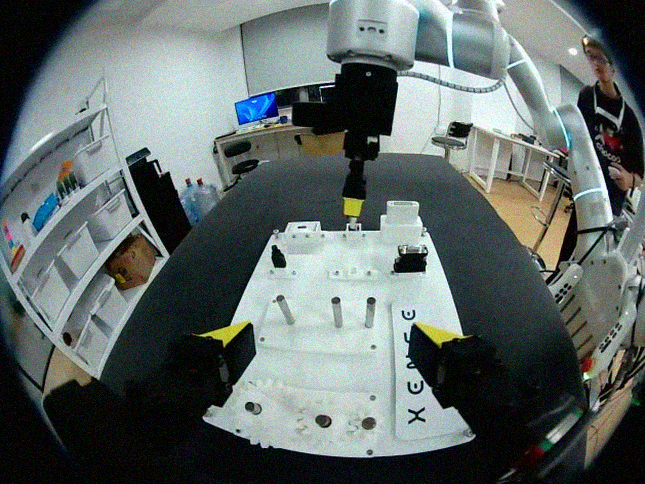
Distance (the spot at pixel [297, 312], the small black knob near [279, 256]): 0.073 m.
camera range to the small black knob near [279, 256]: 0.260 m.
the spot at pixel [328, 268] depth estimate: 0.278 m.
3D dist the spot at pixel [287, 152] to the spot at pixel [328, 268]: 2.784 m.
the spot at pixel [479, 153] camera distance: 2.023 m.
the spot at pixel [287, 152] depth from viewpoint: 2.721 m.
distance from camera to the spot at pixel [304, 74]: 2.370 m.
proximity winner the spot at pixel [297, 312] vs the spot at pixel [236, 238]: The spot at pixel [297, 312].
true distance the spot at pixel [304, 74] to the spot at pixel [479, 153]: 2.582 m.
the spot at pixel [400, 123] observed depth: 2.389 m.
